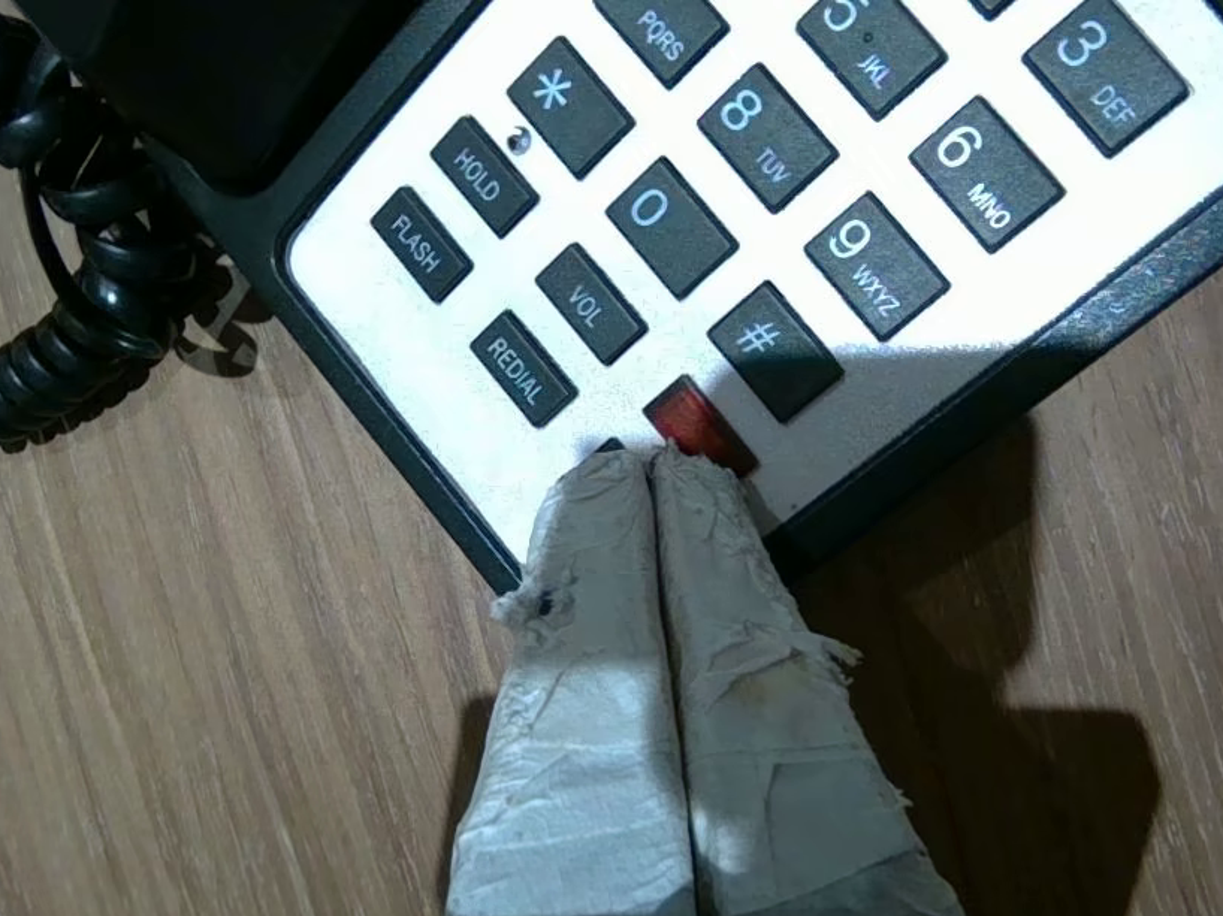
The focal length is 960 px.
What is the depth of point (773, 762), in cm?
8.1
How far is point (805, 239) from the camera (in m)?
0.115
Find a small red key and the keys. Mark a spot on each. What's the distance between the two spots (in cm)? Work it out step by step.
Small red key: at (701, 423), depth ≈ 12.3 cm
Keys: at (772, 142), depth ≈ 11.3 cm
Offset across the image ≈ 3.3 cm
Depth offset = 12.3 - 11.3 = 1.0 cm
Distance = √(offset across the image² + depth offset²) = √(3.3² + 1.0²) = 3.4 cm
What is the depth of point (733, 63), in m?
0.113
